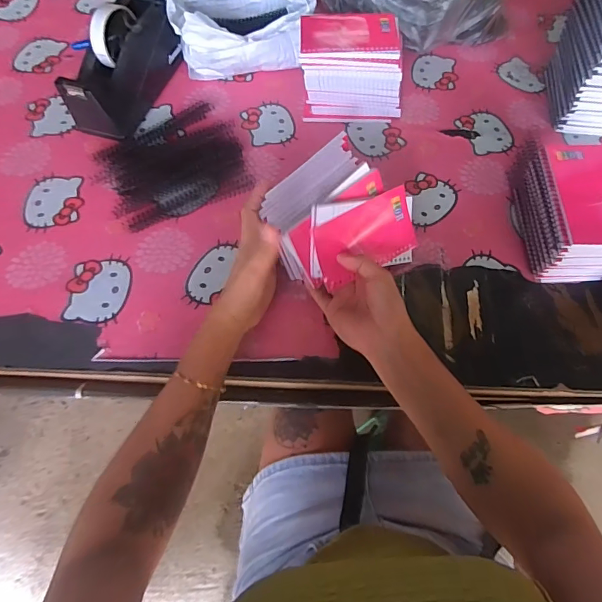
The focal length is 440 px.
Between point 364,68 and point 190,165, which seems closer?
point 364,68

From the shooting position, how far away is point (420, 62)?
648 millimetres

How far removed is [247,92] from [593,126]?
1.717 feet

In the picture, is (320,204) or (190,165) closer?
(320,204)

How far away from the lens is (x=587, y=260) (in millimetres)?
442

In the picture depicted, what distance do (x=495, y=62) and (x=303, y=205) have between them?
45.4cm

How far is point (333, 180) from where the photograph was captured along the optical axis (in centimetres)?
48.6

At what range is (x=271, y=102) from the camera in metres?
0.65

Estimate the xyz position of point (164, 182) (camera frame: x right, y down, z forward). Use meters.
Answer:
(-0.180, -0.165, 0.606)

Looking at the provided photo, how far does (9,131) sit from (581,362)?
0.83m

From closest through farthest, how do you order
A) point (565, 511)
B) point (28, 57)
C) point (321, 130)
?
point (565, 511) → point (321, 130) → point (28, 57)

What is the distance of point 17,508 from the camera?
4.643ft

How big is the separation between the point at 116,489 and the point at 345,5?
2.354 feet

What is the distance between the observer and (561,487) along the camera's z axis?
36.6 centimetres

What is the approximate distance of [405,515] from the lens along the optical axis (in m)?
0.56

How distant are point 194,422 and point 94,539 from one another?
0.11 metres

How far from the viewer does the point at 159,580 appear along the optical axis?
4.240 ft

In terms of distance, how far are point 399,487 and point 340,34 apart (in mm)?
603

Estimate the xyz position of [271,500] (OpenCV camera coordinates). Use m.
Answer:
(-0.031, 0.251, 0.621)

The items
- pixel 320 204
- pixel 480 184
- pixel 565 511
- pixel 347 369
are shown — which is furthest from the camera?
pixel 480 184

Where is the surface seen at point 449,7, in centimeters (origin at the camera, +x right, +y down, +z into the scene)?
(21.3, -42.4, 55.2)

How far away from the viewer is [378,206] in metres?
0.49

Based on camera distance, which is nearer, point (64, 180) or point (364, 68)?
point (364, 68)
